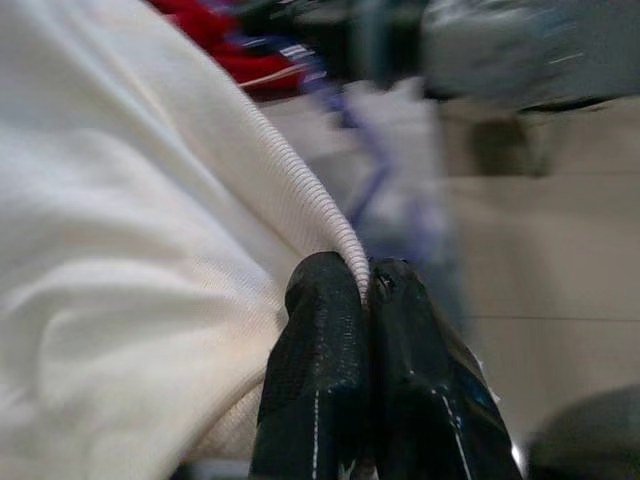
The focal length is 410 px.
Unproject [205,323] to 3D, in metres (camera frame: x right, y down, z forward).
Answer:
(-0.028, 0.019, 0.099)

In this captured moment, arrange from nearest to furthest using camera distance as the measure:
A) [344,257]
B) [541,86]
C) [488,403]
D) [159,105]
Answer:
[488,403]
[344,257]
[159,105]
[541,86]

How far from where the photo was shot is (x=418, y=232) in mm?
279

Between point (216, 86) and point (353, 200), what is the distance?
7.94 inches

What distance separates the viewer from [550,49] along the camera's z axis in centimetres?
17.7

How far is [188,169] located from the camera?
114mm

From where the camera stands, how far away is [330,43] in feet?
0.719

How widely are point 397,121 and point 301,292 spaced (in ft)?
1.021

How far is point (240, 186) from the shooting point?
0.111m

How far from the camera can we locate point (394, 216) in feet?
0.952

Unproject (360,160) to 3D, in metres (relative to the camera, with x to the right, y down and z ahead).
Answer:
(0.032, -0.070, 0.332)

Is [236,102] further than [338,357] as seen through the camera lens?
Yes

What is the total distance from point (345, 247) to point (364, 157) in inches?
10.19

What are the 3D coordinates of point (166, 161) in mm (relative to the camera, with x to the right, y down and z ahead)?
(-44, -24, 115)

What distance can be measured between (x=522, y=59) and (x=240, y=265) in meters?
0.165

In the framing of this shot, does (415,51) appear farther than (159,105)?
Yes

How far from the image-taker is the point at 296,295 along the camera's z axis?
8.1 centimetres

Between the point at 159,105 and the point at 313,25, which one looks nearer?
the point at 159,105

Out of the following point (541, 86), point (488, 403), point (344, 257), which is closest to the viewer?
point (488, 403)

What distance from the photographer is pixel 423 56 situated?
207 millimetres

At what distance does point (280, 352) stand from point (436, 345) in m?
0.025

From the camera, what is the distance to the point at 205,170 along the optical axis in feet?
0.375

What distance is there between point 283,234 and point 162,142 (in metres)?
0.046
